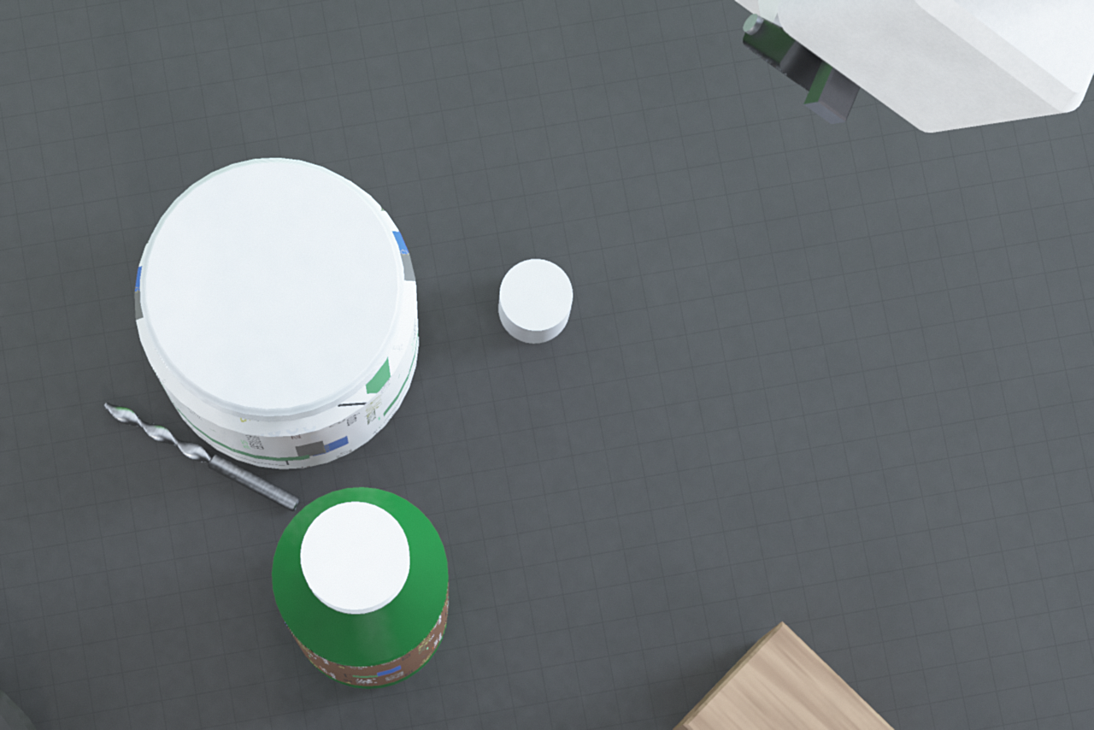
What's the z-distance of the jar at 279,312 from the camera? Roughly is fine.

From the viewpoint of this photo, the jar at 279,312 is 89cm away.

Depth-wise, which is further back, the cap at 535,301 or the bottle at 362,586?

Of the cap at 535,301 and the bottle at 362,586, the camera is farther from the cap.

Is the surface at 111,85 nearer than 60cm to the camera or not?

No

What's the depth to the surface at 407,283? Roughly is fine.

From where the picture was taken, the surface at 407,283 is about 91cm away.

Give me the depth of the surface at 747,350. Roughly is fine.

Judging by eye, the surface at 747,350 is 100cm from the camera.

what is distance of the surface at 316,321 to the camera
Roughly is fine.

Seen from the camera, the surface at 316,321 lies at a depth of 89cm.

